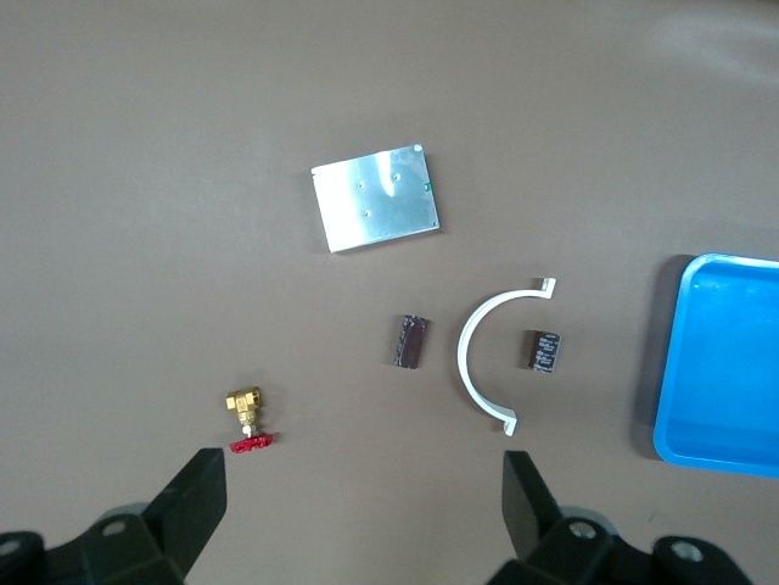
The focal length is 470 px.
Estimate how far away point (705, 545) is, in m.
0.097
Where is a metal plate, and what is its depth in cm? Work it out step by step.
Pixel: (374, 198)
Endpoints: (321, 210), (430, 185)
Apparent span = √((430 − 321)² + (210 − 185)²) = 112 px
Physical span ≈ 12.9 cm
Distance = focal length × physical span / apparent span = 470 × 12.9 / 112 = 54.1 cm
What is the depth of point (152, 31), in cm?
56.3
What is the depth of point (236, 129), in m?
0.574
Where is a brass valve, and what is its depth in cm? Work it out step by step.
Pixel: (241, 401)
Endpoints: (243, 390), (243, 433)
Apparent span = 433 − 390 = 43 px
Physical span ≈ 5.3 cm
Distance = focal length × physical span / apparent span = 470 × 5.3 / 43 = 57.9 cm
